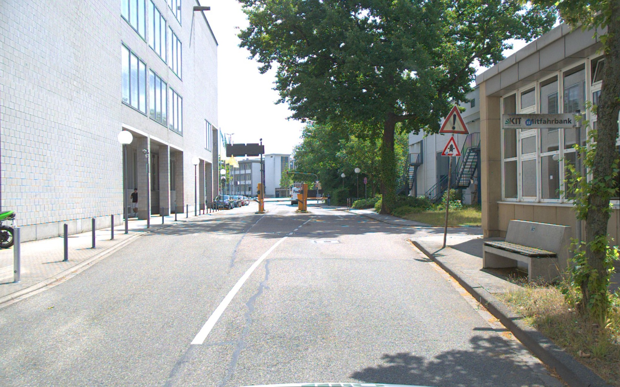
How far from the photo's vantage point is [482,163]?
16.7m

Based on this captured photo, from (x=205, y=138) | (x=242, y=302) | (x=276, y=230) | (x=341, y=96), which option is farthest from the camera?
(x=205, y=138)

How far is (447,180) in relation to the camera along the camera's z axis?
4497 cm

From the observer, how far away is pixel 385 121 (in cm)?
3431

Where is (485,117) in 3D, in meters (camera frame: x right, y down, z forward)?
(5.38, -2.20, 16.48)

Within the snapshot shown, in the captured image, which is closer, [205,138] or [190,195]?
[190,195]

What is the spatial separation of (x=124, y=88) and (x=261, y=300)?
2382cm

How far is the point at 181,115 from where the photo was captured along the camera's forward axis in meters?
41.9

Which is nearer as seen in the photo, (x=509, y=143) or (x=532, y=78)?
(x=532, y=78)

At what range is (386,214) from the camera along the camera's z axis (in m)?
33.8

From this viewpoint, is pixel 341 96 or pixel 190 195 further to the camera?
pixel 190 195

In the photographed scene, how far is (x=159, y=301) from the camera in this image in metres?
7.46

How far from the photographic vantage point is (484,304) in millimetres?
7237

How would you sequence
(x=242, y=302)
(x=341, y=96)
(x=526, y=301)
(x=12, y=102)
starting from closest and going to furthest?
(x=526, y=301) < (x=242, y=302) < (x=12, y=102) < (x=341, y=96)

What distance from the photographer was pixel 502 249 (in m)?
9.18

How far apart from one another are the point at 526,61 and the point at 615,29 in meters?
8.71

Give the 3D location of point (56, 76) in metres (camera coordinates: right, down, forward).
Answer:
(-9.34, -3.91, 18.79)

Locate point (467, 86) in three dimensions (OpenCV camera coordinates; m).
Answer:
(9.73, -6.35, 33.29)

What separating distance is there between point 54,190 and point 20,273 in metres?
9.09

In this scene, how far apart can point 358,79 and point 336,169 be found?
39.4m

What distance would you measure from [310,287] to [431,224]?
17.3m

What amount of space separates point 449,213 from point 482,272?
68.3 feet

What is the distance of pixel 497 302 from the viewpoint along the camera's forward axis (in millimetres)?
6824
